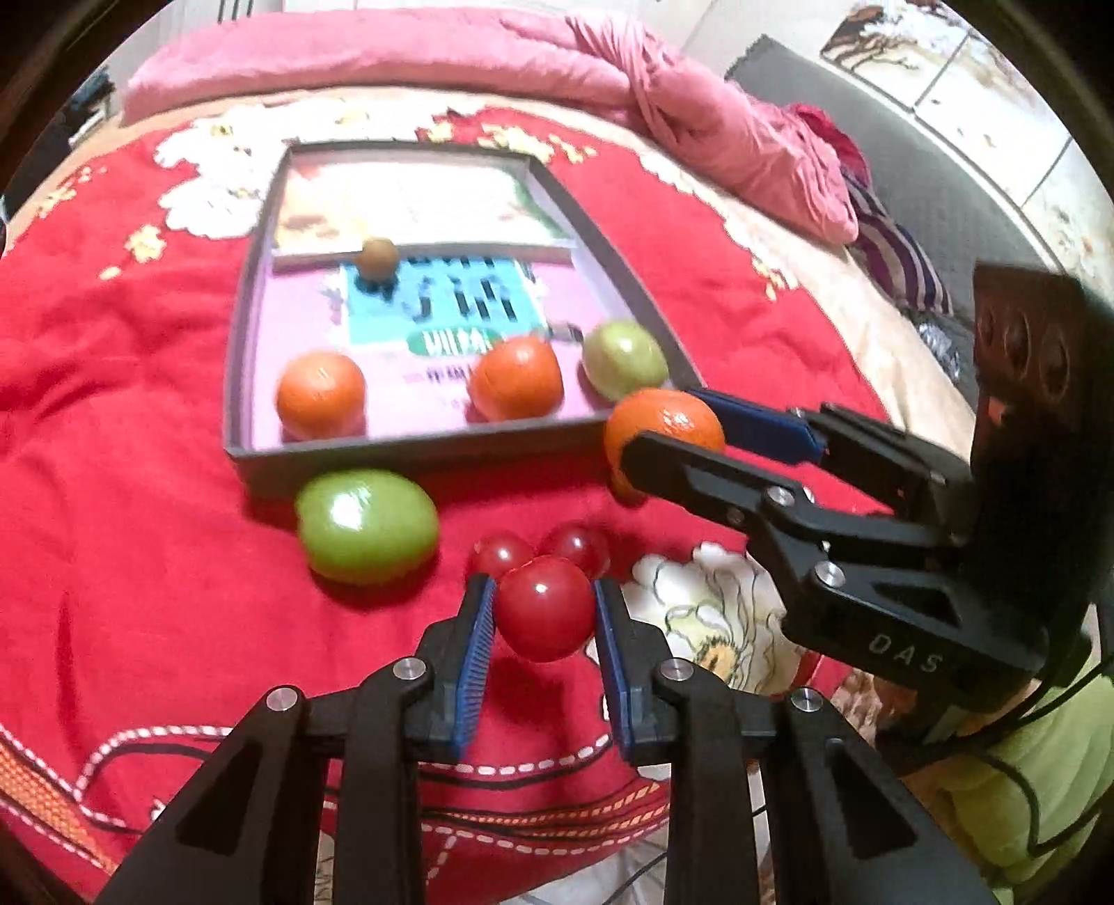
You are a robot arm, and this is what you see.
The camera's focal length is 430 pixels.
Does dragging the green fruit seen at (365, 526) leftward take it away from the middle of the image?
yes
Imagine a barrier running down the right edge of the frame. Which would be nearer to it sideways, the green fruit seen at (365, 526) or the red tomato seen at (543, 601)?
the red tomato
